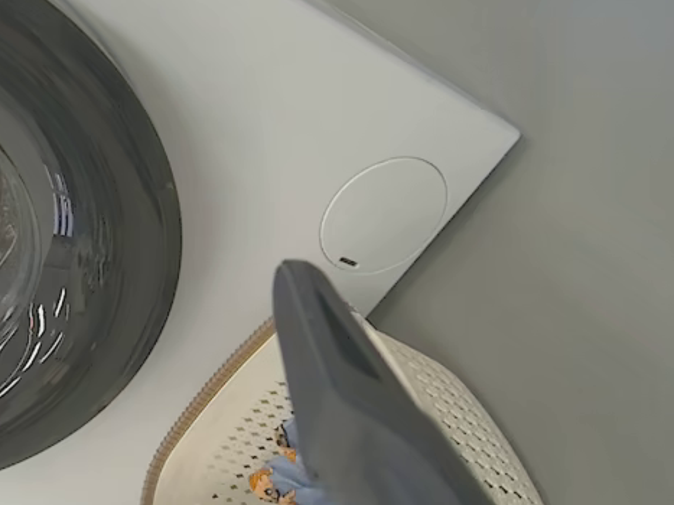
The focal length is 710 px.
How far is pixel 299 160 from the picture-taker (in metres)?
0.54

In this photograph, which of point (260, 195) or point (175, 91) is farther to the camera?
point (260, 195)

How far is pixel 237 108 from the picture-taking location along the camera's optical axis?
49.1 cm

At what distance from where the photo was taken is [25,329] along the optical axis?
19.39 inches

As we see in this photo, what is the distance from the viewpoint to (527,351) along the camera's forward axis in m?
0.58

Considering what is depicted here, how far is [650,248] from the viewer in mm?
546

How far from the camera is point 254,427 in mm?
639

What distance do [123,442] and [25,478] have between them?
0.09 meters

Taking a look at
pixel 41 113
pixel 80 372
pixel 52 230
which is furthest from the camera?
pixel 80 372

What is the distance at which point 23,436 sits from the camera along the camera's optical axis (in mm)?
545

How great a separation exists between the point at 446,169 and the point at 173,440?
0.32 m

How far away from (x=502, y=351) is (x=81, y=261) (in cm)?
31.6

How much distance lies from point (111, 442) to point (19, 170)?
303mm

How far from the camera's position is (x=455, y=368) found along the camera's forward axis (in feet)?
2.04

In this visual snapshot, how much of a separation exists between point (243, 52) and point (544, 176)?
26.6cm

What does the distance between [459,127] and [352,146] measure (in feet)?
0.28

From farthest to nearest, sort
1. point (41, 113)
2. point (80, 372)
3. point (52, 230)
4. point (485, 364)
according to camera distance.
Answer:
point (485, 364) > point (80, 372) > point (52, 230) > point (41, 113)

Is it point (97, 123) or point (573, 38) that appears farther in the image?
point (573, 38)

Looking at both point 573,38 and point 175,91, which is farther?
point 573,38

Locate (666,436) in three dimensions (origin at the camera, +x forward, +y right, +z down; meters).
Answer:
(0.506, 0.183, 0.104)

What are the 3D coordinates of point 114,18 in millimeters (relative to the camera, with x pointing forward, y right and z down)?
(414, -130, -142)

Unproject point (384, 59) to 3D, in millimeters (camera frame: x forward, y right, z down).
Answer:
(520, 32, -133)

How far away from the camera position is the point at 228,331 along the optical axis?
61.2cm
